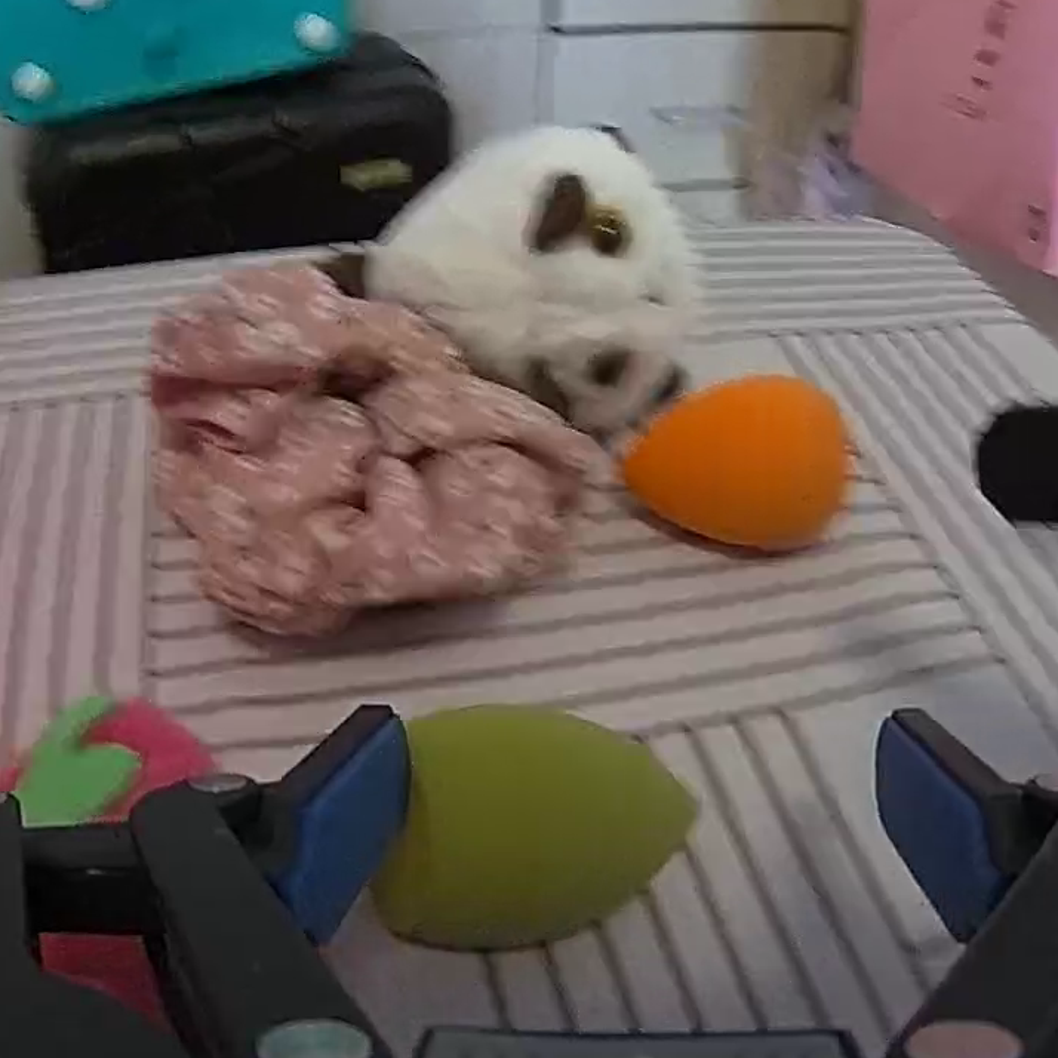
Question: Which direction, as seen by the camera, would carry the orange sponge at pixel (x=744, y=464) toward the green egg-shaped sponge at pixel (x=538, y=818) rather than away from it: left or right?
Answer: Left.

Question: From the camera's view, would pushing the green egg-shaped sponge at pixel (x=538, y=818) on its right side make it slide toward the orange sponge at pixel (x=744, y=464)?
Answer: No.

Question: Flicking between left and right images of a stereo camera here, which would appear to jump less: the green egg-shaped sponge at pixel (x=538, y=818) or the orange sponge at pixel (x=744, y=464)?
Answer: The orange sponge.

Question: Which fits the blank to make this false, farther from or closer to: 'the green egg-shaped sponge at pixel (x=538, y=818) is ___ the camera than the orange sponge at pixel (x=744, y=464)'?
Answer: Farther from.

